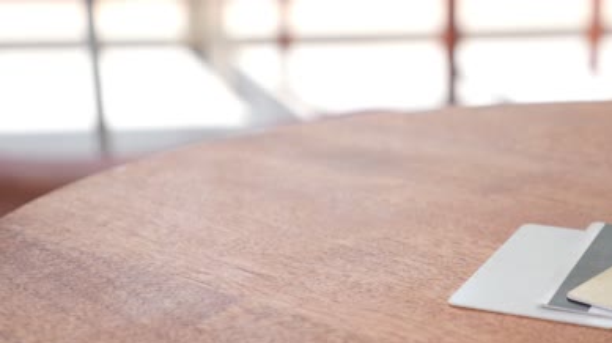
Operator: Give me the range from the camera to the white credit card @ (x=527, y=277).
Robot: 18.7 in
